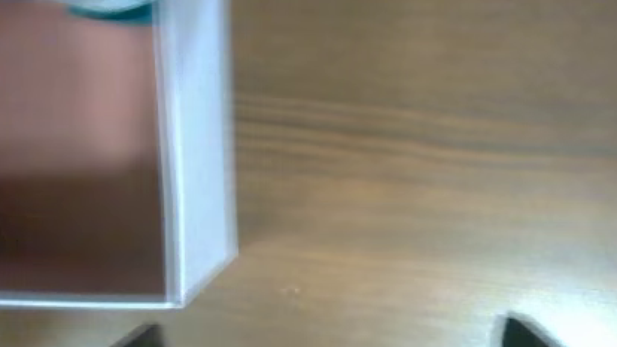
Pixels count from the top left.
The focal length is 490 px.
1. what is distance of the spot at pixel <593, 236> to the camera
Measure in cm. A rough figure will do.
29
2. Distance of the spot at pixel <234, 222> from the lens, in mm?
317
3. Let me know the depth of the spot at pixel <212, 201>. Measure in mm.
273
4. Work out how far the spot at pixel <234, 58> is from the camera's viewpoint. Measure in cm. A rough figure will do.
31
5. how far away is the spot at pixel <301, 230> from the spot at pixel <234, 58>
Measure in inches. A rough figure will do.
5
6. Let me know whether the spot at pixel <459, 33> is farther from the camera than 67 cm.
No.
